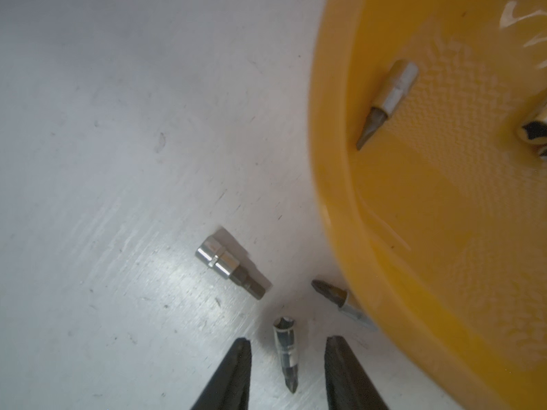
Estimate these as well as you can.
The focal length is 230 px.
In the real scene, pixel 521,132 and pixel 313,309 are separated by 11.4 centimeters, point to point.
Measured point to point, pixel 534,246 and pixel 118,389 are 20.1 centimeters apart.
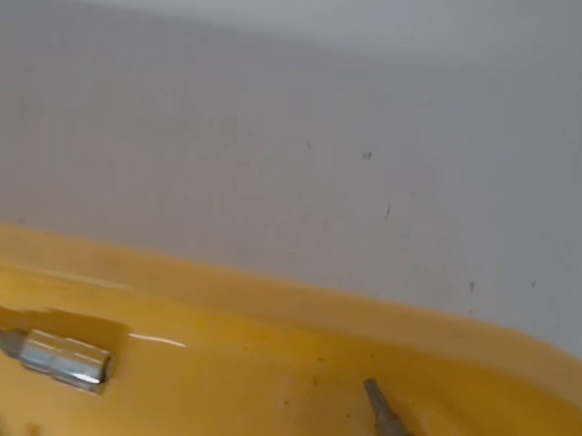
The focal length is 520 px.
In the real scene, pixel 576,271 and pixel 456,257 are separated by 3.2 centimeters, point to point.
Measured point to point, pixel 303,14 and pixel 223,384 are 9.5 centimeters apart.
